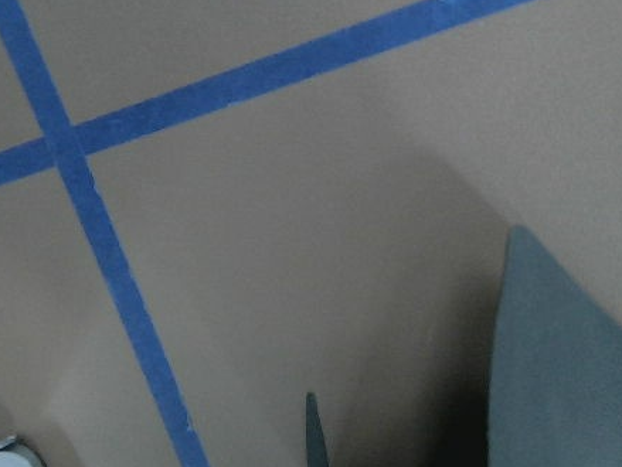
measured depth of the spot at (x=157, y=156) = 7.9 in
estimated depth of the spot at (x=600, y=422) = 8.4 in
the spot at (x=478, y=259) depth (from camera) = 8.1 in
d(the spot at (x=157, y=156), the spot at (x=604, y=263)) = 5.5 in
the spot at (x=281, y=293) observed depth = 8.3 in
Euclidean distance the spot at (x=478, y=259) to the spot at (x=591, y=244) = 1.3 in
